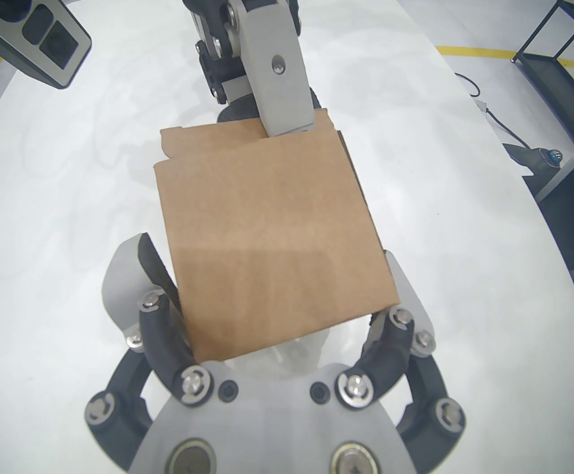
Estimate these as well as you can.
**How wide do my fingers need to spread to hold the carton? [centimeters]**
8.2 cm

